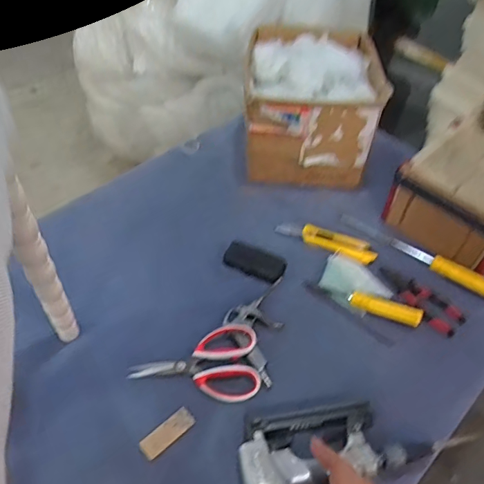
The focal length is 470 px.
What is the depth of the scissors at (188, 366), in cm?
71.1
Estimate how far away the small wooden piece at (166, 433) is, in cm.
64.5
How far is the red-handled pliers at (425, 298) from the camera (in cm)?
81.4
